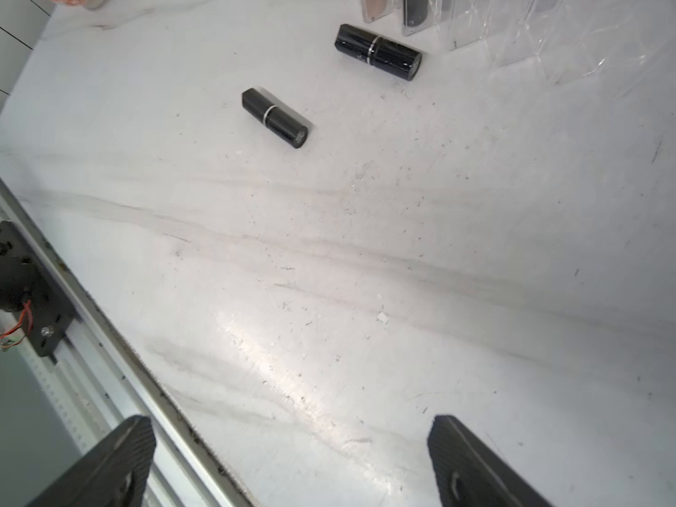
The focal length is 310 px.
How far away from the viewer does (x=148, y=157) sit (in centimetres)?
32.9

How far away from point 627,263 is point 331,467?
0.242 meters

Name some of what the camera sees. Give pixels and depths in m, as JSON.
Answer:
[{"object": "metal rail", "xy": [137, 385], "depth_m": 0.293}, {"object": "marble", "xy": [267, 194], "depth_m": 0.289}]

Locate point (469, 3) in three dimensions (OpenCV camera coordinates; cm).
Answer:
(10.5, -19.1, 27.4)

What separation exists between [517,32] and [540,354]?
0.224 m

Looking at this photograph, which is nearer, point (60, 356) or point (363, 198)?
point (363, 198)

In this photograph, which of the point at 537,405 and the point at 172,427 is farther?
the point at 172,427

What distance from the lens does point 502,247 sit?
243 millimetres

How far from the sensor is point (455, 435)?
91mm

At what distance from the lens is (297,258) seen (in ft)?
0.897

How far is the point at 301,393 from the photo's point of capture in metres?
0.256

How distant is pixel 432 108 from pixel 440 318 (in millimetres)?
158

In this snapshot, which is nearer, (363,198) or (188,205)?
(363,198)

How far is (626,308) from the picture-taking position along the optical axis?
0.223m

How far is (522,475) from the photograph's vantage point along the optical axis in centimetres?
22.0

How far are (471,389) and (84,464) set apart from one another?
23.2 centimetres

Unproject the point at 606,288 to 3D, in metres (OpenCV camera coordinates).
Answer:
(0.170, 0.021, 0.227)

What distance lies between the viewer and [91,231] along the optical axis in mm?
333
